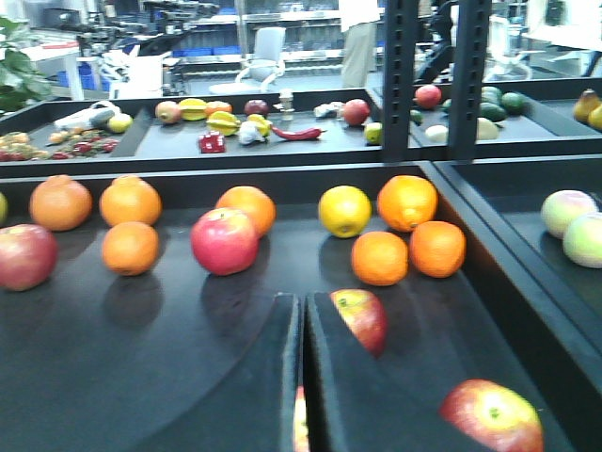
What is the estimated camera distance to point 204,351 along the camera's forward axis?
52.4cm

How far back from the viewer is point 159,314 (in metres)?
0.59

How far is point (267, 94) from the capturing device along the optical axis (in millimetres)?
1614

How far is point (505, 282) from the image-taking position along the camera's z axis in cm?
52.4

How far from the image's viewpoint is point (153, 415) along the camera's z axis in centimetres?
44.5

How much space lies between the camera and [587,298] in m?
0.58

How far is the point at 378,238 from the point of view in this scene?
611 millimetres

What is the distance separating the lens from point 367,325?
1.477 feet

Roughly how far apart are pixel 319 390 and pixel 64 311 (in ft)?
2.02

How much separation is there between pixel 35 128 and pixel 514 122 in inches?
60.44

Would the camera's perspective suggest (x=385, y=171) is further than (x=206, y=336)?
Yes

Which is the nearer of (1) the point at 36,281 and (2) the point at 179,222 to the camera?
(1) the point at 36,281

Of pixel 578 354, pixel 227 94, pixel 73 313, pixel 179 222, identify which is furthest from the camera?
pixel 227 94

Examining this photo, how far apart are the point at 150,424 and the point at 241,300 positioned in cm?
20.3

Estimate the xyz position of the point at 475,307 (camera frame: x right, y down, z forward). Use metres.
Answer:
(0.219, 0.118, 0.577)

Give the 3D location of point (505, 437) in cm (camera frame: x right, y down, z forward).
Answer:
(14.2, 15.4, 32.0)

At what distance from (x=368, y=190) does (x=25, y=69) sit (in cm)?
223.5

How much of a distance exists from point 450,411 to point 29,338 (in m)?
0.48

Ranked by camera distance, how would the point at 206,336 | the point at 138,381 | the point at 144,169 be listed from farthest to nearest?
the point at 144,169
the point at 206,336
the point at 138,381

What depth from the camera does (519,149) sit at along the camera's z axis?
96.4 cm

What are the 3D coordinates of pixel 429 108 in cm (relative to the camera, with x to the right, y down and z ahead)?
(44.5, -34.9, 157.9)

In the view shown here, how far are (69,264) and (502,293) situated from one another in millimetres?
617

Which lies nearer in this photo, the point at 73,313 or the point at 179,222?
the point at 73,313
